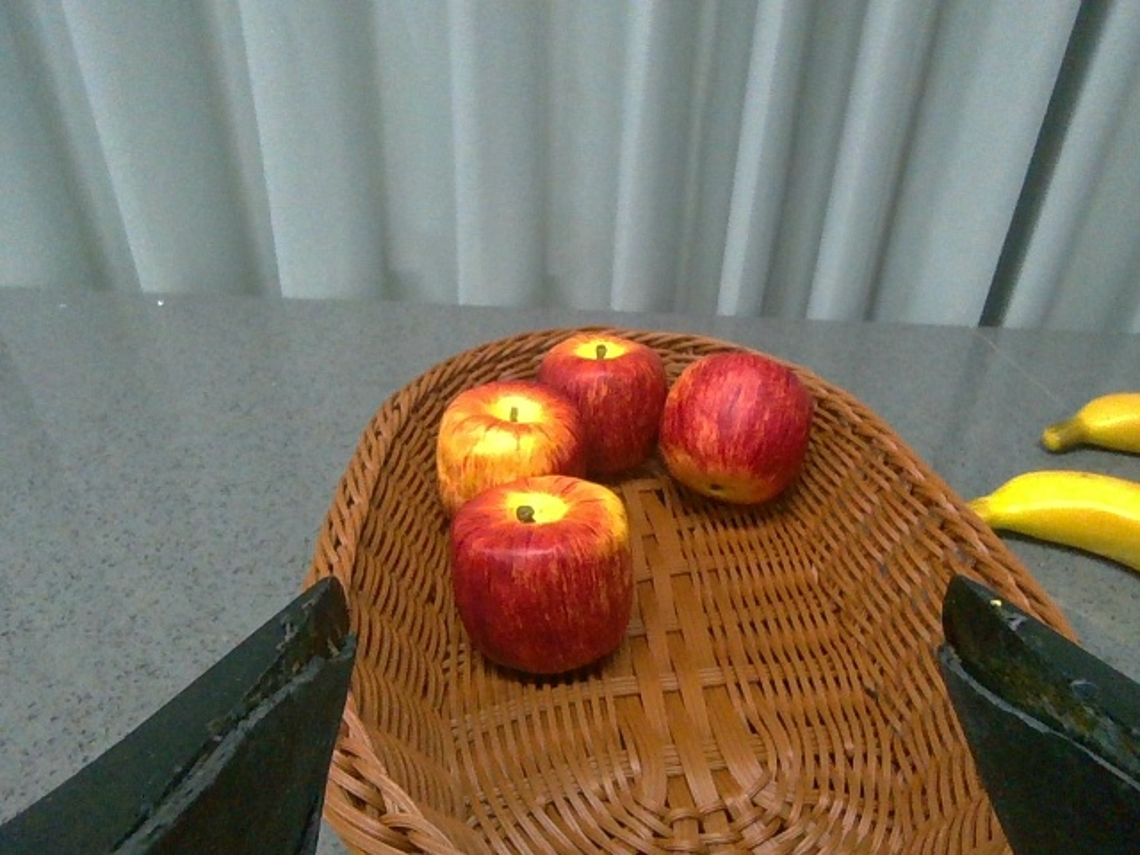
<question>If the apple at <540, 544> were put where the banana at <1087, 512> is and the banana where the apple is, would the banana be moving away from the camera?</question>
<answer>no</answer>
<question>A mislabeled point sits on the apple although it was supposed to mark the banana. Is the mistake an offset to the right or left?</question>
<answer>left</answer>
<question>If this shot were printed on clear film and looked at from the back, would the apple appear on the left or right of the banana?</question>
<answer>right</answer>
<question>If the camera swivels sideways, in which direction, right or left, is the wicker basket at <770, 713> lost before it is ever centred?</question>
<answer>left</answer>
